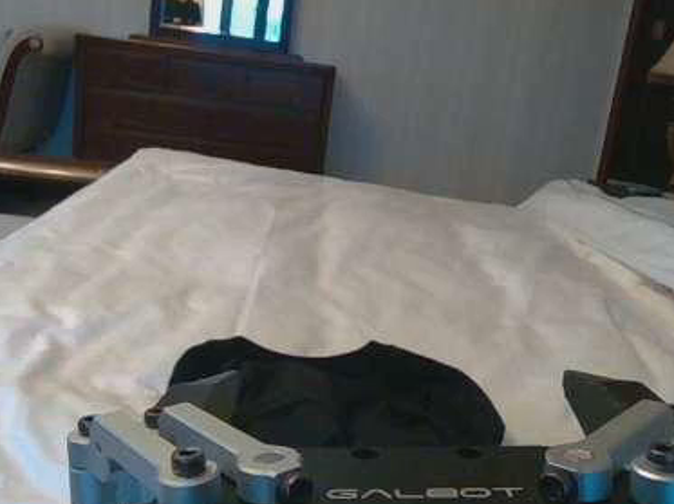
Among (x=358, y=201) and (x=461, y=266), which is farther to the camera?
(x=358, y=201)

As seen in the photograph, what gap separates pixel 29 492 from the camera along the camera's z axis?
20.00 inches

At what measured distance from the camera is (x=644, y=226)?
139.7 centimetres

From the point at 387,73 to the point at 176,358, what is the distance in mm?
3146

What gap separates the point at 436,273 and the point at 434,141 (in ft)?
9.013

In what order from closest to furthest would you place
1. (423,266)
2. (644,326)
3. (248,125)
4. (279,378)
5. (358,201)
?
(279,378), (644,326), (423,266), (358,201), (248,125)

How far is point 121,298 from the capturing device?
852mm

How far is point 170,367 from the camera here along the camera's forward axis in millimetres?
709

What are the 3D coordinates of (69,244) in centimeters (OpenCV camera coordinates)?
(-38.6, -1.1, 104.7)

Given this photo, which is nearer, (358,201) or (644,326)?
(644,326)

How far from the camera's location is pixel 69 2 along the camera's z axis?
3.487m

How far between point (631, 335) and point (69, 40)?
2.825 meters

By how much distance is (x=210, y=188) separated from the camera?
150.6cm

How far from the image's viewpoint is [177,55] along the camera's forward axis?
3131 millimetres

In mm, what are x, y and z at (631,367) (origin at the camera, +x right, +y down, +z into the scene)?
(354, 139, 849)

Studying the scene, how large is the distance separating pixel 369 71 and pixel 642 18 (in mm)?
1413

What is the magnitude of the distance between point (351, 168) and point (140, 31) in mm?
1270

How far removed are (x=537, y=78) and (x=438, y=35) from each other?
0.584 m

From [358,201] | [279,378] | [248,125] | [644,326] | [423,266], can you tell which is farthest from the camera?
[248,125]

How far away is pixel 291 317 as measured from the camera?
2.863 ft

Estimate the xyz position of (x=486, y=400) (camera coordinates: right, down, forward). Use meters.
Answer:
(0.143, 0.140, 0.678)

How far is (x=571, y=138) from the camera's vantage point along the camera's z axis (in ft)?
12.513

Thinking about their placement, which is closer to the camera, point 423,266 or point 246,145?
point 423,266
